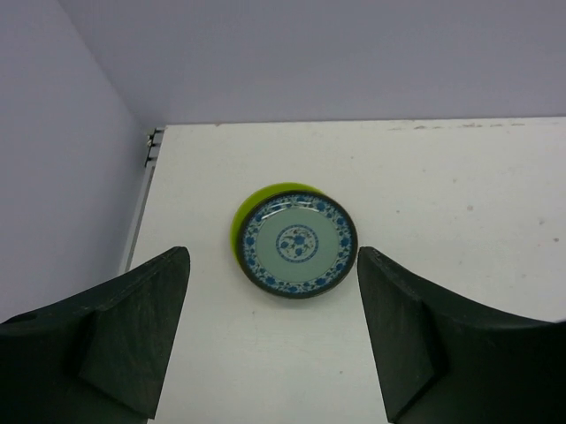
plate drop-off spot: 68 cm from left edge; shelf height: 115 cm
Estimate how far from the lens the green plate at <256, 200> is. Use millimeters. Digits only.
Answer:
473
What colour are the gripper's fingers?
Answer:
Black
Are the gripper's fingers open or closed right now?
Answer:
Open
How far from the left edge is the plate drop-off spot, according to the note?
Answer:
The plate drop-off spot is 68 cm from the left edge.
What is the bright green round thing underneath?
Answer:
The patterned plate
Which has the larger distance to the camera, the teal-patterned plate at <299, 245> or the point at <168, 340>?
Answer:
teal-patterned plate at <299, 245>
